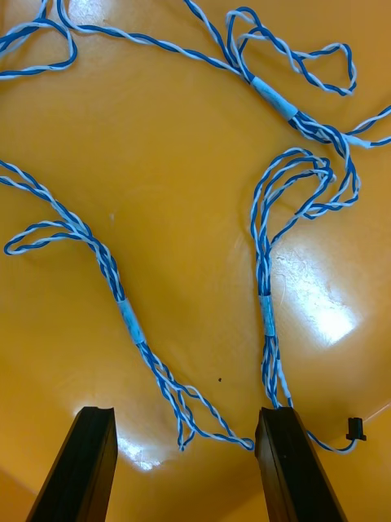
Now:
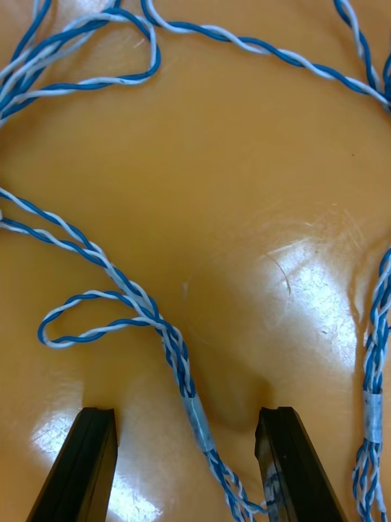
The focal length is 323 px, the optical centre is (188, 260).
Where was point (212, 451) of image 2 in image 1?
[142, 343]
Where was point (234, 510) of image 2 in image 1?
[164, 391]
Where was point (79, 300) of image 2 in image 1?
[36, 228]
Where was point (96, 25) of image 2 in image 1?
[30, 30]
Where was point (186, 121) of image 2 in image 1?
[100, 94]
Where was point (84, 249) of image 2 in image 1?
[34, 188]
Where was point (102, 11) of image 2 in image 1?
[33, 21]
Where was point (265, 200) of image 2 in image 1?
[163, 149]
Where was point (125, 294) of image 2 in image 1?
[66, 222]
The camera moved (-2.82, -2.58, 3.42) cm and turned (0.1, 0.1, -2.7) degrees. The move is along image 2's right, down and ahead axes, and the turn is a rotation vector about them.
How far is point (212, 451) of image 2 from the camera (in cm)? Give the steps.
In image 1: (142, 343)
Lens distortion: small
With the camera's turn undone = (142, 343) rotated by (-0.1, -0.1, 2.7) degrees = (138, 341)
Parallax in y = 341 - 451 = -110 px
Pixels from centre = 341 - 260 = 81 px
Depth = (focal length · move down - pixels from centre · move ahead) / parallax = (323 · (-2.58) - 81 · 3.42) / (-110) = (-833.34 - 277.02) / (-110) = -1110.36 / (-110) = 10.1 cm
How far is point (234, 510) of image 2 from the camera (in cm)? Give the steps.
In image 1: (164, 391)
Lens distortion: small
With the camera's turn undone = (164, 391) rotated by (-0.1, -0.1, 2.7) degrees = (157, 390)
Parallax in y = 390 - 510 = -120 px
Pixels from centre = 390 - 260 = 130 px
Depth = (focal length · move down - pixels from centre · move ahead) / parallax = (323 · (-2.58) - 130 · 3.42) / (-120) = (-833.34 - 444.6) / (-120) = -1277.94 / (-120) = 10.6 cm
